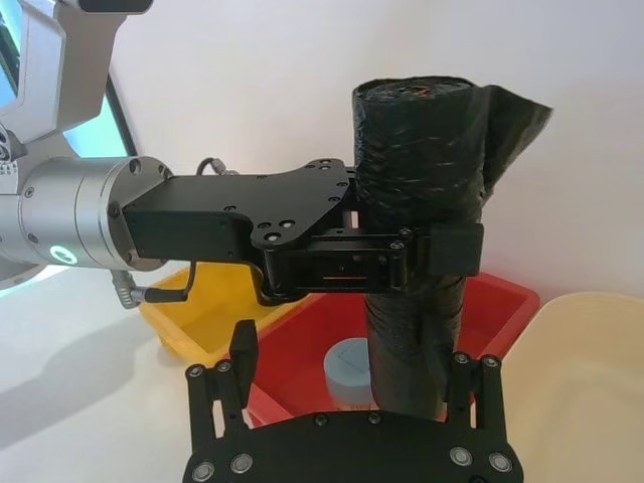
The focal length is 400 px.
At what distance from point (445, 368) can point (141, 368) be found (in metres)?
0.402

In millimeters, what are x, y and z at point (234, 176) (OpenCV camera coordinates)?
(-43, -31, 190)

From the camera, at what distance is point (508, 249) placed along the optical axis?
1.293 feet

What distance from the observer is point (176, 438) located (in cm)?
36.3

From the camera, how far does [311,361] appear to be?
1.338 feet

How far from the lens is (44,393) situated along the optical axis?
1.435 ft

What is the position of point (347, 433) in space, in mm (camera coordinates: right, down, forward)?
(6, 51, 105)

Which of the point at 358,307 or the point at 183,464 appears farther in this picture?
the point at 358,307

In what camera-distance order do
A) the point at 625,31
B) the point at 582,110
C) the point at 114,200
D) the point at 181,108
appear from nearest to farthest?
the point at 114,200, the point at 625,31, the point at 582,110, the point at 181,108

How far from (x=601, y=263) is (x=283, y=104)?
0.397 m

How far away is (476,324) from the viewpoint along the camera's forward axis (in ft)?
1.335

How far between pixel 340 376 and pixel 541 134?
10.15 inches

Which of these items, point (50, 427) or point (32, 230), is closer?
point (32, 230)

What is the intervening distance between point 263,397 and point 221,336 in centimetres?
19.3

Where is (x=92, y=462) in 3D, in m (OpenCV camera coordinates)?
(-0.212, 0.203, 0.359)

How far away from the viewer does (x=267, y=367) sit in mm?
367

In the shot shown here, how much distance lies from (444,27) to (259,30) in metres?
0.249

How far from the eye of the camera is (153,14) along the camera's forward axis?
0.631m

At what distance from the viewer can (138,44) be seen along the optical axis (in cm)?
70.1

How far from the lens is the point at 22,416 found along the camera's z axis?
1.368ft

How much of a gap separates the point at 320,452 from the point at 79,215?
138 mm

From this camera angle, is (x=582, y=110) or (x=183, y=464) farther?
(x=183, y=464)

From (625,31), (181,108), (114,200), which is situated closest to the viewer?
(114,200)
